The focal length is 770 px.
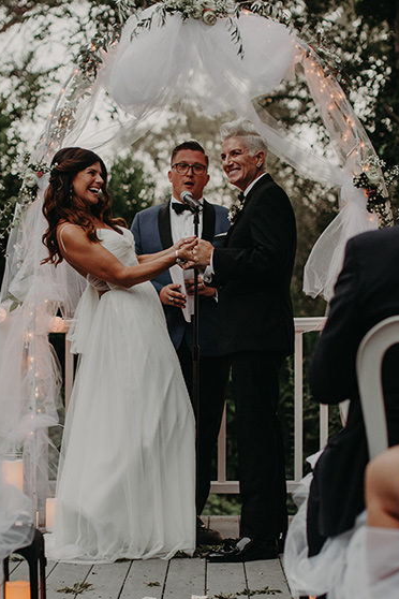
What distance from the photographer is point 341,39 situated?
8.33m

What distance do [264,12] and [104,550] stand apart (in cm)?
256

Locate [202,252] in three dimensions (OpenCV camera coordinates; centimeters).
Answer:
(1, -20, 331)

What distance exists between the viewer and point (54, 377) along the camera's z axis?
12.2ft

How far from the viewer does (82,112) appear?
374 cm

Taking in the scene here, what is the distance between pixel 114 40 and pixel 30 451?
202cm

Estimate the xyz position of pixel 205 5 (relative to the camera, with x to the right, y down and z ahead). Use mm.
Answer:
(28, -1375, 3578)

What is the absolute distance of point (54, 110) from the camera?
3.72 meters

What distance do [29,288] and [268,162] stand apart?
7712 mm

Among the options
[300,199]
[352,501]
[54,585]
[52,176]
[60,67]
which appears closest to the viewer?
[352,501]

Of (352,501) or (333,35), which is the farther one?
(333,35)

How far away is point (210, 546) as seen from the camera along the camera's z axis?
3477 millimetres

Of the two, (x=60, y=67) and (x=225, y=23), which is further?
(x=60, y=67)

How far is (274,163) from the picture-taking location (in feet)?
34.2

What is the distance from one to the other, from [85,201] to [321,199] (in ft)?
23.5

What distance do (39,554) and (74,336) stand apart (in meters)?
1.49

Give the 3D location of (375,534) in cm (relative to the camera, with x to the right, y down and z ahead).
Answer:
(32, 43, 145)

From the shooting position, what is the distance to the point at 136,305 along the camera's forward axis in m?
3.49

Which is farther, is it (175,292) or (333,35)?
(333,35)

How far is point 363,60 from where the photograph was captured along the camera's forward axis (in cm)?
786

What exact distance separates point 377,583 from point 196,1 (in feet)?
9.46

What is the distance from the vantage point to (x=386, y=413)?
1.63 meters

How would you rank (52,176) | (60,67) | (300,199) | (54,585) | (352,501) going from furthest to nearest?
(300,199) > (60,67) > (52,176) > (54,585) > (352,501)
